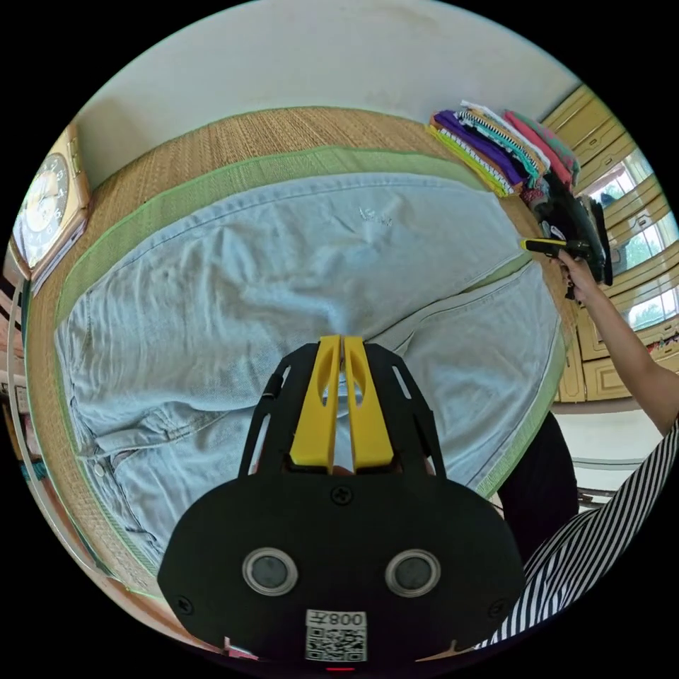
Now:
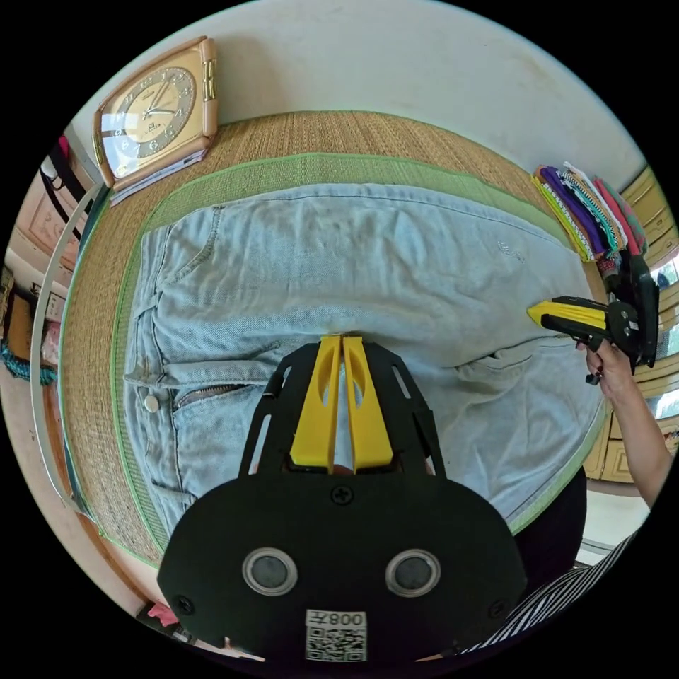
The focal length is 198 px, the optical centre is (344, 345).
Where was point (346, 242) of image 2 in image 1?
[173, 289]
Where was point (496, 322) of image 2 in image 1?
[349, 311]
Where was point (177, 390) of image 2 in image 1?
[109, 456]
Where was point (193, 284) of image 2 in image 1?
[85, 372]
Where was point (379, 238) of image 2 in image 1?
[206, 267]
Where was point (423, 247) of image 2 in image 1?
[251, 257]
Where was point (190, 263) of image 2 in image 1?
[81, 353]
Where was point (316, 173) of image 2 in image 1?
[157, 219]
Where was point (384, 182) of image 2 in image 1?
[214, 200]
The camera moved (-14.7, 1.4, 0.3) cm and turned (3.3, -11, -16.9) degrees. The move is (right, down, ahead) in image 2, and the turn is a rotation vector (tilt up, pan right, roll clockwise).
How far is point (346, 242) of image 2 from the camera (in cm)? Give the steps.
Same point in image 1: (173, 289)
Lens distortion: too large to triangulate
Estimated depth ≈ 22.7 cm
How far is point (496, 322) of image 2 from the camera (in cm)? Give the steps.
Same point in image 1: (349, 311)
Lens distortion: too large to triangulate
Estimated depth ≈ 22.0 cm
